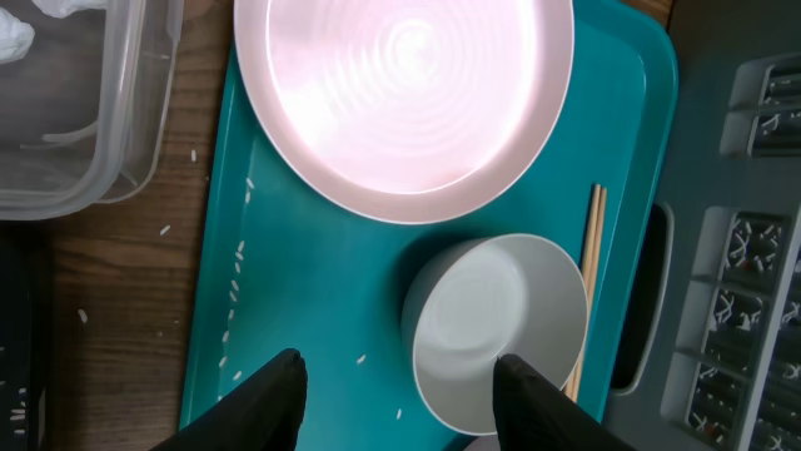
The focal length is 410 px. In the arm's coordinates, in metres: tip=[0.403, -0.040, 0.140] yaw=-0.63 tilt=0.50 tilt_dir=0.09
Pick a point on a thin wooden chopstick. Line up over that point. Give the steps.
Thin wooden chopstick: pixel (593, 238)
Going straight down, the gripper lands at: (301, 253)
Offset right in the image ≈ 0.214 m
Offset up in the image ≈ -0.002 m
Image right, in the arm's axes = (cos(yaw), sin(yaw)) = (cos(-0.63), sin(-0.63)) = (0.808, -0.589)
Image up, in the arm's axes = (-sin(yaw), cos(yaw)) = (0.589, 0.808)
Move = offset right × image right + offset up × image up = 0.214 × (0.808, -0.589) + (-0.002) × (0.589, 0.808) = (0.172, -0.128) m
Goal = tip + move = (0.403, -0.040) + (0.172, -0.128) = (0.575, -0.168) m
Length of the move = √(0.172² + (-0.128)²) = 0.214 m
Lined up already (within 0.02 m)? 0.214 ≥ 0.02, so no
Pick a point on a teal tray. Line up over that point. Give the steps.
Teal tray: pixel (332, 262)
Going straight down, the gripper lands at: (301, 253)
Offset right in the image ≈ 0.018 m
Offset up in the image ≈ -0.007 m
Image right, in the arm's axes = (cos(yaw), sin(yaw)) = (cos(-0.63), sin(-0.63)) = (0.808, -0.589)
Image up, in the arm's axes = (-sin(yaw), cos(yaw)) = (0.589, 0.808)
Move = offset right × image right + offset up × image up = 0.018 × (0.808, -0.589) + (-0.007) × (0.589, 0.808) = (0.010, -0.016) m
Goal = tip + move = (0.403, -0.040) + (0.010, -0.016) = (0.413, -0.056) m
Length of the move = √(0.010² + (-0.016)²) = 0.019 m
Lined up already (within 0.02 m)? 0.019 < 0.02, so yes
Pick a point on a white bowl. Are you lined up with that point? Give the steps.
White bowl: pixel (496, 298)
Going straight down, the gripper lands at: (301, 253)
Offset right in the image ≈ 0.127 m
Offset up in the image ≈ -0.039 m
Image right, in the arm's axes = (cos(yaw), sin(yaw)) = (cos(-0.63), sin(-0.63)) = (0.808, -0.589)
Image up, in the arm's axes = (-sin(yaw), cos(yaw)) = (0.589, 0.808)
Move = offset right × image right + offset up × image up = 0.127 × (0.808, -0.589) + (-0.039) × (0.589, 0.808) = (0.080, -0.106) m
Goal = tip + move = (0.403, -0.040) + (0.080, -0.106) = (0.483, -0.146) m
Length of the move = √(0.080² + (-0.106)²) = 0.133 m
Lined up (within 0.02 m)? 0.133 ≥ 0.02, so no
